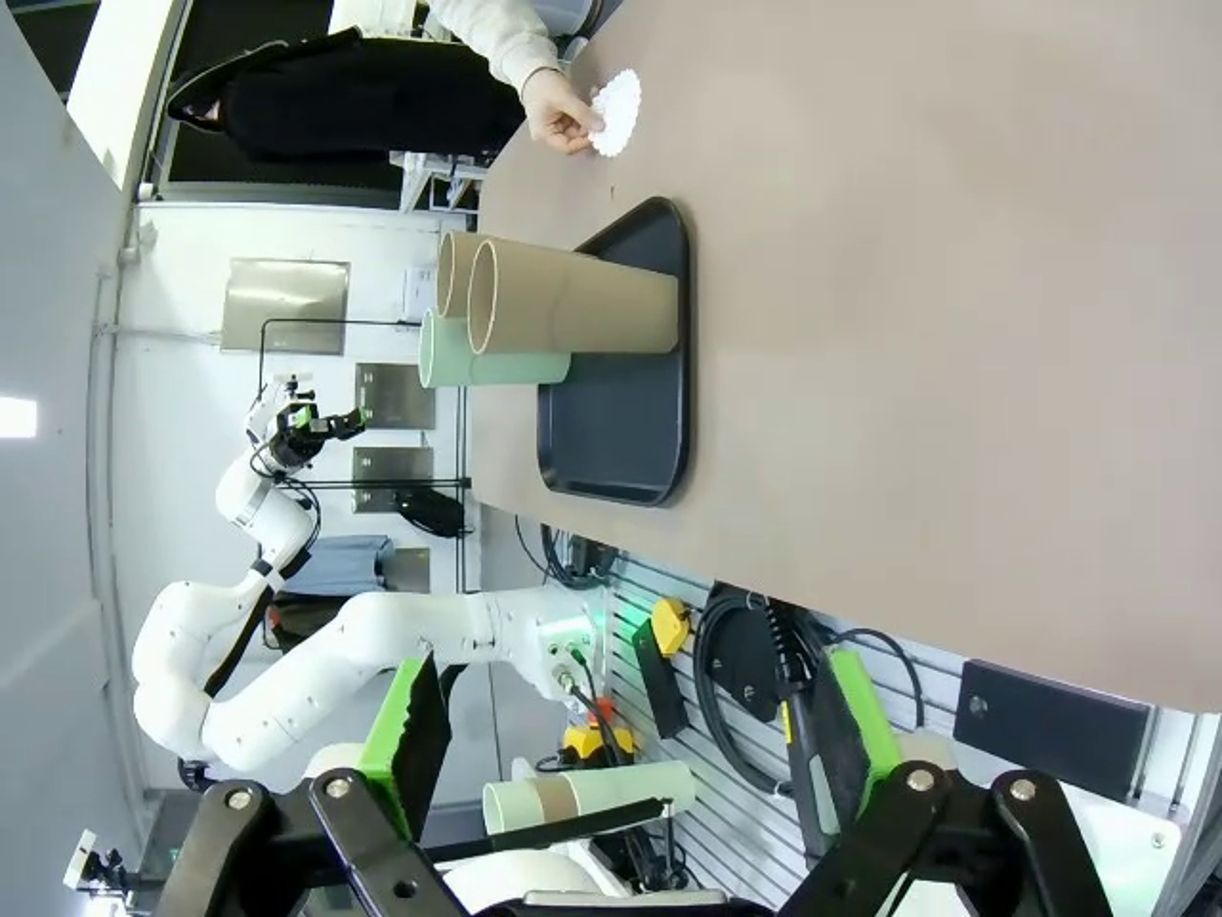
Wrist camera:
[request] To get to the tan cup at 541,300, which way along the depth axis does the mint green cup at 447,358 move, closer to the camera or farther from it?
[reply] Closer.
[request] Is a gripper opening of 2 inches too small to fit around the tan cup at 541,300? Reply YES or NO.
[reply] YES.
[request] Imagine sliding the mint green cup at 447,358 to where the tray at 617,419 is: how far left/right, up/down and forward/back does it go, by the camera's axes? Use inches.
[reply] Right 6.9 inches; down 2.7 inches; back 1.5 inches.
